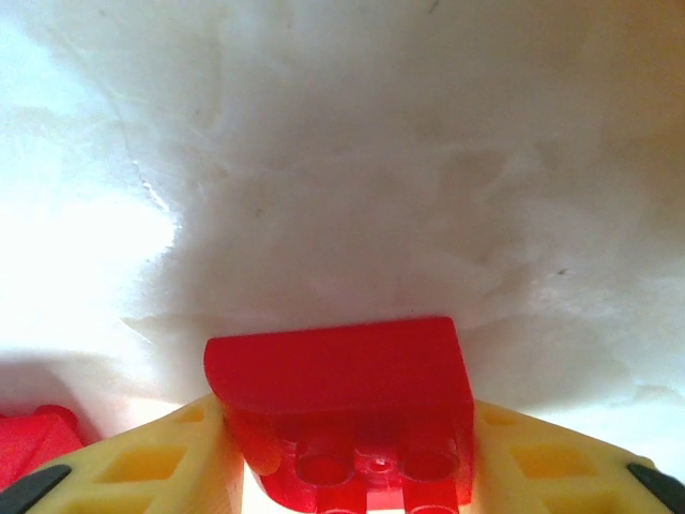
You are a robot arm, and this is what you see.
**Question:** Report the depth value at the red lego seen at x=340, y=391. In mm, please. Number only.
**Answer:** 73

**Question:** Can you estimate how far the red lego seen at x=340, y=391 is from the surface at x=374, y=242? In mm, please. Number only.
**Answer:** 26

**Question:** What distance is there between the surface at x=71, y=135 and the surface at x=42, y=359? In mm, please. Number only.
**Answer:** 51

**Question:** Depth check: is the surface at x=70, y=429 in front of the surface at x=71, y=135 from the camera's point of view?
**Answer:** Nope

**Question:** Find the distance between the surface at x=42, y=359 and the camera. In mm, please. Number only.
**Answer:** 86

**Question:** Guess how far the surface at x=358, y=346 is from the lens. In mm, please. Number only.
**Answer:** 78

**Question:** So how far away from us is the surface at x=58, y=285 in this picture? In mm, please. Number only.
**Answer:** 76

